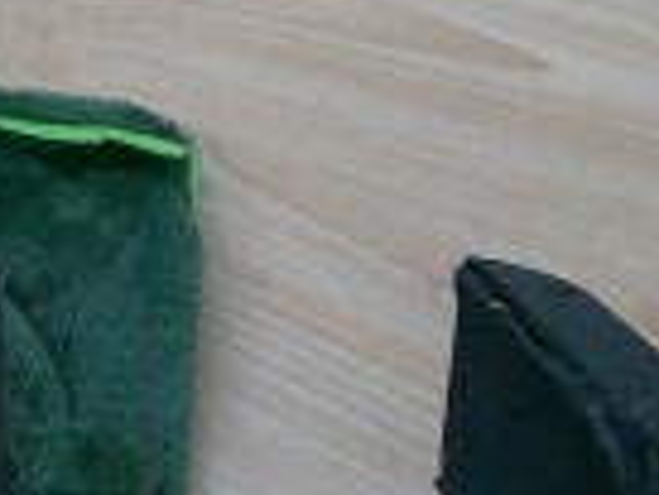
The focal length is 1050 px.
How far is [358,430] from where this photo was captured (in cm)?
18.6

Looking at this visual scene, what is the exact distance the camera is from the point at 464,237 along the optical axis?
21.1cm

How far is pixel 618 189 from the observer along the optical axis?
0.718 feet

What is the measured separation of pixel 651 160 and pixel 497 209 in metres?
0.033

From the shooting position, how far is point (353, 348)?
19.6cm

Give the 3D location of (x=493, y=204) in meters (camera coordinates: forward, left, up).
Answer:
(0.216, -0.031, 0.008)

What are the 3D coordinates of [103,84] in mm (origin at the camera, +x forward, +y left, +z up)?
(235, 52, 37)

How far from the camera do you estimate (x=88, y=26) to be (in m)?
0.246

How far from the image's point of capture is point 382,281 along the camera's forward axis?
20.5cm

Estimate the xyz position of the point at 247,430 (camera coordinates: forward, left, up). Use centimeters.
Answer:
(18.5, 1.5, -3.2)

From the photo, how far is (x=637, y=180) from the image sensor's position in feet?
0.724

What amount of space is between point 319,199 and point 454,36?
0.055 meters

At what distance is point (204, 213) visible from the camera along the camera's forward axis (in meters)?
0.214

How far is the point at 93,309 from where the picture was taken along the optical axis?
0.174m

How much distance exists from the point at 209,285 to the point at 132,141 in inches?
1.27
